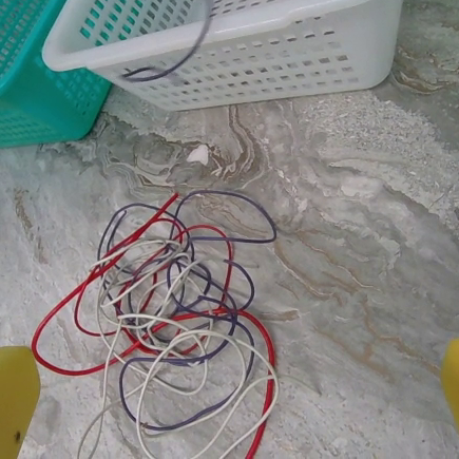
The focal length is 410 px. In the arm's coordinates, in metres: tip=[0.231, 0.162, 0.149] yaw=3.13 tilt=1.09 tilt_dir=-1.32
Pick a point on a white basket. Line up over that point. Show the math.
White basket: pixel (266, 46)
Going straight down, the gripper lands at: (365, 419)
Gap right in the picture ~ -0.005 m
Gap up in the picture ~ 0.185 m
Picture right, in the arm's axes = (cos(yaw), sin(yaw)) = (cos(3.13), sin(3.13)) = (-1.000, 0.012)
Picture up, in the arm's axes = (-sin(yaw), cos(yaw)) = (-0.012, -1.000)
Move = gap right * picture right + gap up * picture up = -0.005 * (-1.000, 0.012) + 0.185 * (-0.012, -1.000) = (0.003, -0.185) m
Goal = tip + move = (0.231, 0.162) + (0.003, -0.185) = (0.234, -0.023) m
Distance to move = sqrt(0.003**2 + (-0.185)**2) = 0.185 m
Lined up before the move (within 0.02 m)? 0.185 >= 0.02, so no
